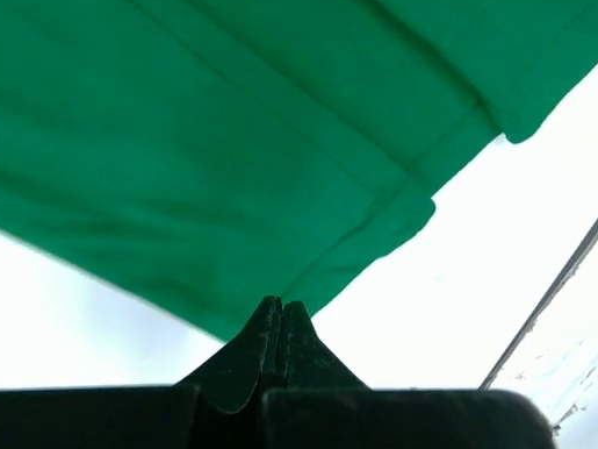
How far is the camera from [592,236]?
0.247 meters

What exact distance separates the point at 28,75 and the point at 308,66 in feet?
0.313

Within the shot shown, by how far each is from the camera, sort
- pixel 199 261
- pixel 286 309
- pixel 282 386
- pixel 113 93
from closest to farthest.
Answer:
pixel 282 386
pixel 286 309
pixel 113 93
pixel 199 261

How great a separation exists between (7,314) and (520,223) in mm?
252

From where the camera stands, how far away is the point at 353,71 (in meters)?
0.176

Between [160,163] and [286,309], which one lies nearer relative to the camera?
[286,309]

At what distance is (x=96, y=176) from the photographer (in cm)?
17.6

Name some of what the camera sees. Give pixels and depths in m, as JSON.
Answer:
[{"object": "cloth", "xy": [220, 140], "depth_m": 0.179}]

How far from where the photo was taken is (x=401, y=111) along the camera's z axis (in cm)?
18.8

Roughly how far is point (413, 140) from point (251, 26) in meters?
0.081

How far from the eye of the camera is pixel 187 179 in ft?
0.607

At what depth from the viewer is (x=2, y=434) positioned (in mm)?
31

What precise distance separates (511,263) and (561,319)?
0.069 meters

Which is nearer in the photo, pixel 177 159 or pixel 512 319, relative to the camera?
pixel 177 159

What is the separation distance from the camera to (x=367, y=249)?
221mm

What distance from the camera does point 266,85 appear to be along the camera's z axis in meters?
0.170

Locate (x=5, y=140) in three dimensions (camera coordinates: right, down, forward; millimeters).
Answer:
(-105, -30, 164)

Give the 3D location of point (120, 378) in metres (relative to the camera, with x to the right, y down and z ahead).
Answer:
(-0.094, 0.081, 0.235)
